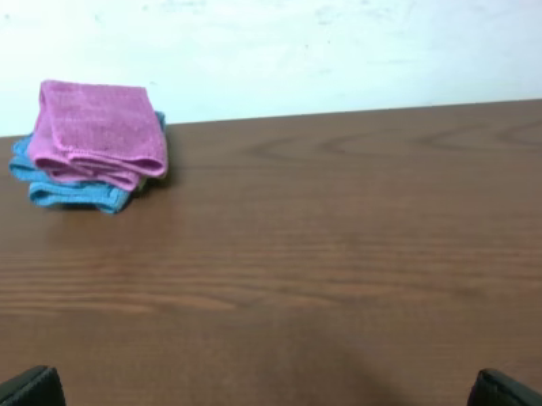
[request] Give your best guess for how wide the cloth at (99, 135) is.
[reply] 12.0 cm
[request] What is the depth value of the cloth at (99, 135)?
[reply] 41.0 cm
